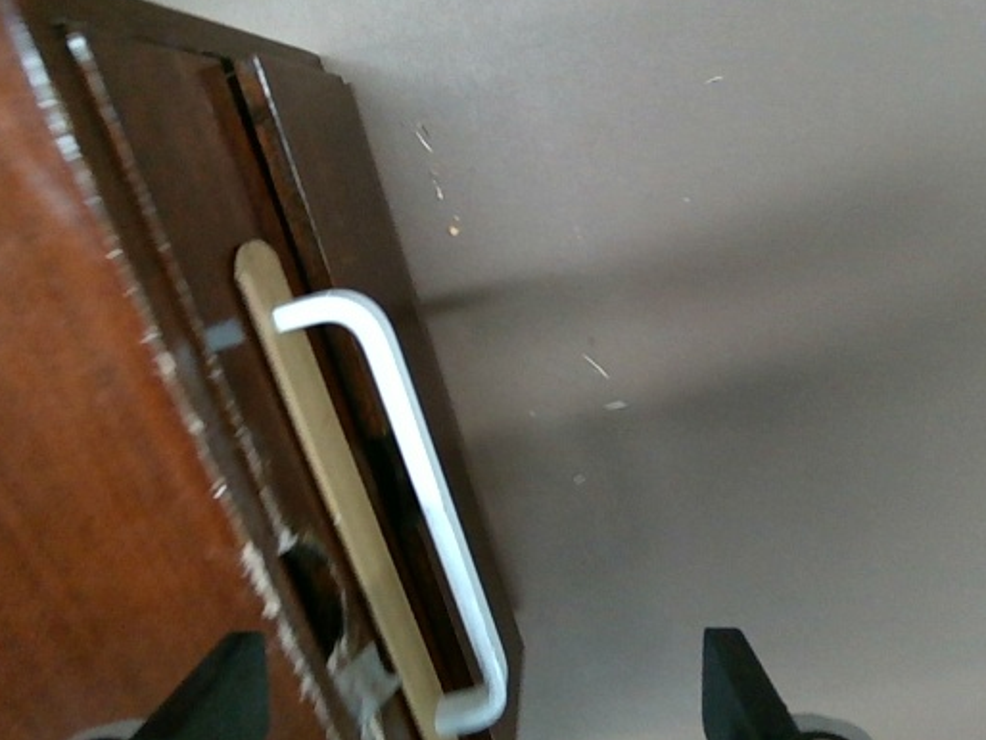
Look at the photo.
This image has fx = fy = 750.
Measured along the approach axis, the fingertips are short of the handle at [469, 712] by 84 millimeters.
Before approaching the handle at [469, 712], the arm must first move 11 millimeters to the left and 64 millimeters down.
